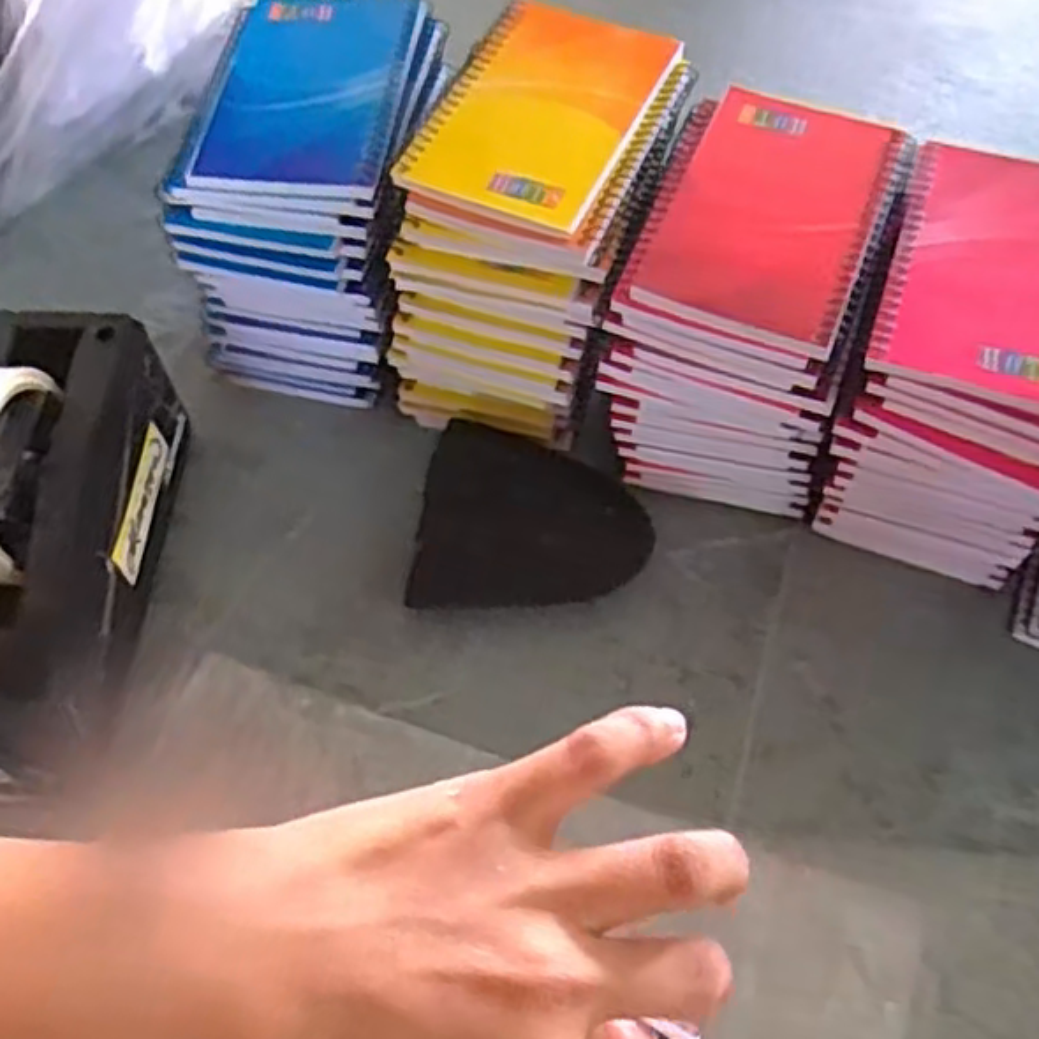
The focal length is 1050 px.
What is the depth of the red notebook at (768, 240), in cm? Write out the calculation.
Endpoints: (805, 103), (715, 328)
Actual size ≈ 10.0 cm
Apparent size = √((805 - 715)² + (328 - 103)²) = 242 px
Depth = focal length × actual size / apparent size = 1050 × 10.0 / 242 = 43.4 cm
